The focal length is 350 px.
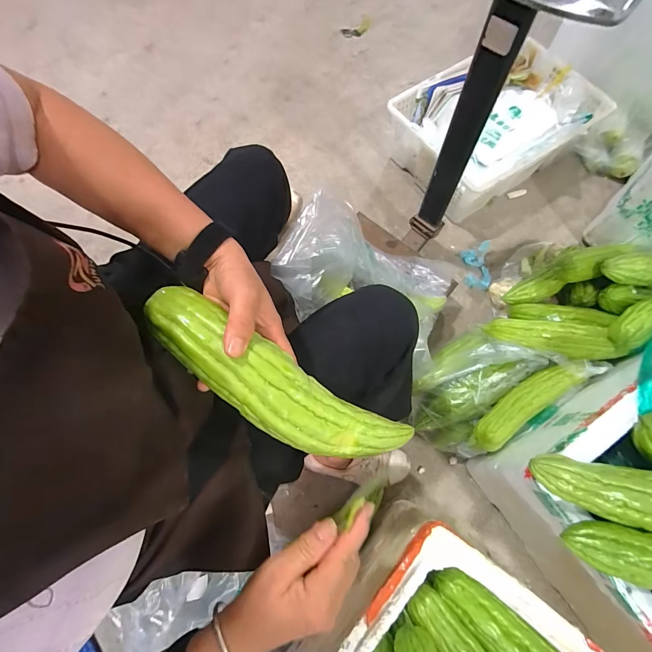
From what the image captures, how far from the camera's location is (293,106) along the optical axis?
1.139m

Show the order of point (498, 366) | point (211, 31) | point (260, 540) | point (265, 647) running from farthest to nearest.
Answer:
point (211, 31) > point (498, 366) > point (260, 540) > point (265, 647)

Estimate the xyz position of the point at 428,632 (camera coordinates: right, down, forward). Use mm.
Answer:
(138, 414, 466)

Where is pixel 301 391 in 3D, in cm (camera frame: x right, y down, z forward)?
(-2.1, 5.5, 29.3)

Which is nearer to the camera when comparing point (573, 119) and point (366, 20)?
point (573, 119)

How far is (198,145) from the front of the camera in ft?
3.846

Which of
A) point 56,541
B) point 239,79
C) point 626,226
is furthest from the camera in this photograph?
point 239,79

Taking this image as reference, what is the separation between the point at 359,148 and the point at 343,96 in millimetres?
194

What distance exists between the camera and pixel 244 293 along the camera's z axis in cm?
29.6

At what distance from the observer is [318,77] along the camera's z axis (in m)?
1.179

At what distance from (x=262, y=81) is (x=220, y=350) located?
1.307 m

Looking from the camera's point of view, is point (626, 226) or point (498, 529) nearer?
point (498, 529)

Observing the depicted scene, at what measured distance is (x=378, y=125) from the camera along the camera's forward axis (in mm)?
1123

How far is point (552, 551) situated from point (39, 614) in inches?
31.95

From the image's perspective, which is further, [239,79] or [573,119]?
[239,79]

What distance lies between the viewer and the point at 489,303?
2.882ft

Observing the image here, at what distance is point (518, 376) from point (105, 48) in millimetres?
1880

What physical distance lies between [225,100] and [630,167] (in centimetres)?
125.1

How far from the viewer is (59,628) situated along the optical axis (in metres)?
0.167

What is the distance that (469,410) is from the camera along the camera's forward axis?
68.7cm

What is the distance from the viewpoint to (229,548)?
31.7 centimetres

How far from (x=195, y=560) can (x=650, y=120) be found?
1352mm

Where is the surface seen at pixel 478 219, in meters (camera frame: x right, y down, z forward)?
(0.439, -0.308, 0.996)
